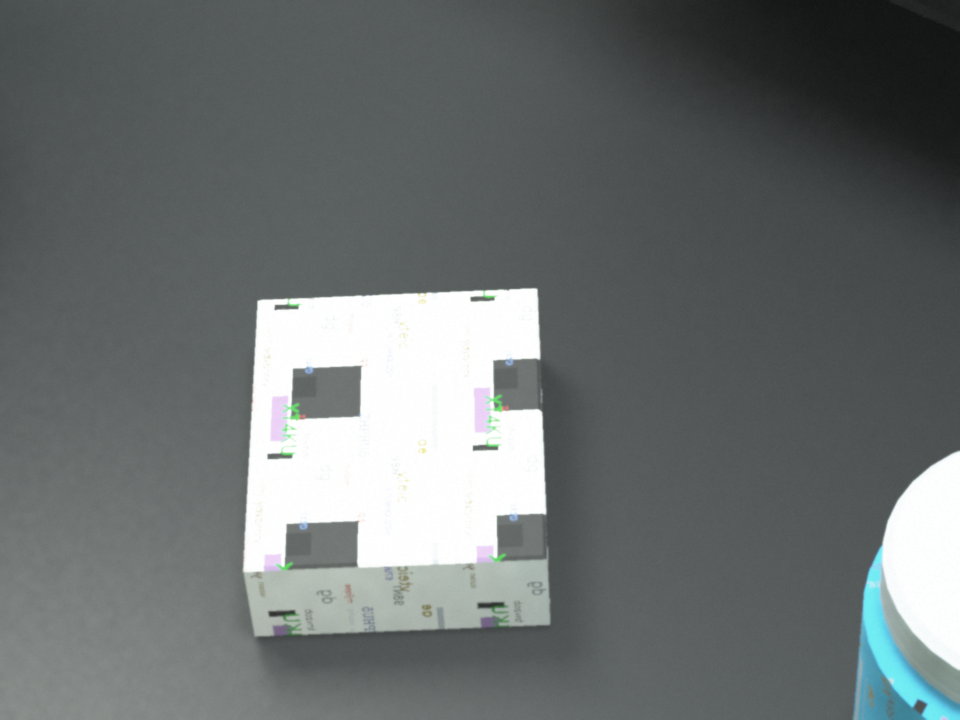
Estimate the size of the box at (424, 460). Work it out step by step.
Real span ≈ 7.3 cm
Edges: (249, 468), (543, 456)
Span in the image = sqrt((543 - 249)^2 + (468 - 456)^2) = 294 px
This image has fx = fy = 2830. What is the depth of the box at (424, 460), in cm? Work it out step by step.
Distance = focal length * real span / span in the image = 2830 * 7.3 / 294 = 70.3 cm
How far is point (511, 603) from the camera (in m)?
0.69
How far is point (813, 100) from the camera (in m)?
0.83
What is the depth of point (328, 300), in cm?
74.4
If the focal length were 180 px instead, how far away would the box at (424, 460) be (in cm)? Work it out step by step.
Distance = focal length * real span / span in the image = 180 * 7.3 / 294 = 4.5 cm
